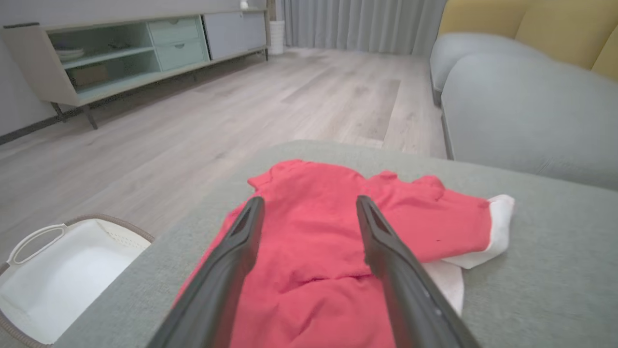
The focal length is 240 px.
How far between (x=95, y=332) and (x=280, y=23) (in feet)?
10.586

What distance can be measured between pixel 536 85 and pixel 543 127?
296 mm

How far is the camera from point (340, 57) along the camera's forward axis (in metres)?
2.789

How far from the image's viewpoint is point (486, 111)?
64.6cm

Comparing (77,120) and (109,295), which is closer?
(109,295)

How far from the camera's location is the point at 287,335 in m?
0.122

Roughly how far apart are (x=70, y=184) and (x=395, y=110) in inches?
65.23

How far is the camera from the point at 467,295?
16.4cm

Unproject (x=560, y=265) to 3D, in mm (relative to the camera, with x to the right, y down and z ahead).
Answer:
(202, 64, 179)

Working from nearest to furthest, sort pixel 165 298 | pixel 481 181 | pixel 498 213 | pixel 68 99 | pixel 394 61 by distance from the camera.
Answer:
pixel 165 298, pixel 498 213, pixel 481 181, pixel 68 99, pixel 394 61

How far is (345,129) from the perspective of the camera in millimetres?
1250

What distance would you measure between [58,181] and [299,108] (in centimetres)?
121.7

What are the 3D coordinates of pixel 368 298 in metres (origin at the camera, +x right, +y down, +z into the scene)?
(0.037, 0.070, 0.145)

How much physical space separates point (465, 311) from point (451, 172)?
18.4 centimetres

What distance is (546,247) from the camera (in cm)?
19.3

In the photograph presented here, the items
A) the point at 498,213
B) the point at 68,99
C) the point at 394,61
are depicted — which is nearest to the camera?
the point at 498,213

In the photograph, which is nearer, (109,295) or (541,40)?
(109,295)

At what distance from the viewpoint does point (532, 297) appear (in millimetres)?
160

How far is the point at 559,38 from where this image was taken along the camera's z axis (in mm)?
1280

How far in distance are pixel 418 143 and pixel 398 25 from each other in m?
2.524

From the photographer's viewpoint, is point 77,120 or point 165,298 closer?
point 165,298

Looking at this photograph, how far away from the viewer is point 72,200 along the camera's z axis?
832 millimetres

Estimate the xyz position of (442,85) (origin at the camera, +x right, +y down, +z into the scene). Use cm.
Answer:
(81.2, -60.4, 141.7)
